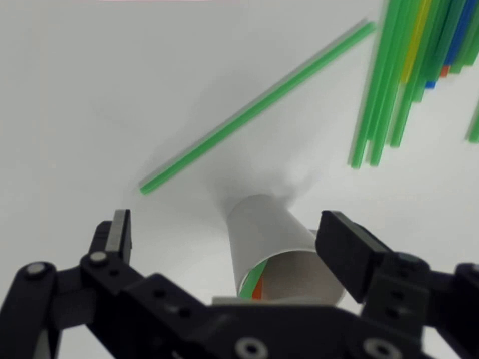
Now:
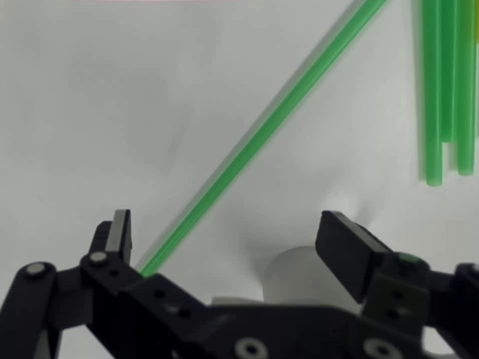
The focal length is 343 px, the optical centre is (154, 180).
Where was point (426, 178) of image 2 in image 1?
[351, 163]
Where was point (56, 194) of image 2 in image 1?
[106, 103]
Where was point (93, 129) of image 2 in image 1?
[155, 60]
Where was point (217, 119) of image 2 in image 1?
[241, 81]
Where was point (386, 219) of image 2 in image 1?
[321, 186]
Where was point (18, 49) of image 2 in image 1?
out of view
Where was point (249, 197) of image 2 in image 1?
[242, 145]
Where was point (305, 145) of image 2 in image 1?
[289, 117]
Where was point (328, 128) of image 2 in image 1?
[306, 110]
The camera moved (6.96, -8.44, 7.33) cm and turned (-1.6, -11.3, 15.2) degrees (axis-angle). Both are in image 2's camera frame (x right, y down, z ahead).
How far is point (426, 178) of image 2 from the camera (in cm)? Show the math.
Match in image 1: (351, 163)
Lens distortion: small
Corrected for the turn = (351, 163) rotated by (1.6, 11.3, -15.2) degrees = (439, 81)
Parallax in y = 81 − 178 = -97 px
Pixels from centre = 81 − 180 = -99 px
Depth = (focal length × move down − pixels from centre × move ahead) / parallax = (343 × (-8.44) − (-99) × 7.33) / (-97) = (-2894.92 − (-725.67)) / (-97) = -2169.25 / (-97) = 22.4 cm
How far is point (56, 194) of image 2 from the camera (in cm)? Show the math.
Match in image 1: (106, 103)
Lens distortion: small
Corrected for the turn = (106, 103) rotated by (1.6, 11.3, -15.2) degrees = (153, 100)
Parallax in x = 153 − 56 = 97 px
Pixels from centre = 153 − 154 = -1 px
Depth = (focal length × move right − pixels from centre × move ahead) / parallax = (343 × 6.96 − (-1) × 7.33) / 97 = (2387.28 − (-7.33)) / 97 = 2394.61 / 97 = 24.7 cm
